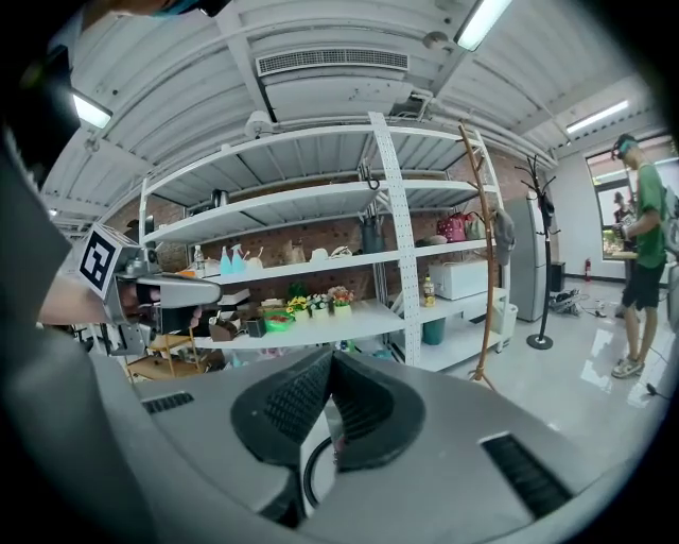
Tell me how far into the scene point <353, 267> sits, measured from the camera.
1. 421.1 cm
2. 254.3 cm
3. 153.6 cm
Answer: 3
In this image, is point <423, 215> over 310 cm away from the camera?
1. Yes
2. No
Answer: 2
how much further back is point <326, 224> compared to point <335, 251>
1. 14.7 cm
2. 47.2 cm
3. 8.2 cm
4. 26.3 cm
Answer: 2
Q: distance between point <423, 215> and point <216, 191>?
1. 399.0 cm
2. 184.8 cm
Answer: 2
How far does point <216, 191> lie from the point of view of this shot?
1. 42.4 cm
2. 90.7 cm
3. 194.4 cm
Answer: 2
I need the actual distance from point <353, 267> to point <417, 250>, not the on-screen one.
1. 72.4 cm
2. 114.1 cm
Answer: 1
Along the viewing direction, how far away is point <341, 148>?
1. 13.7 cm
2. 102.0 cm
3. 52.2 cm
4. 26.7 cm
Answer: 2
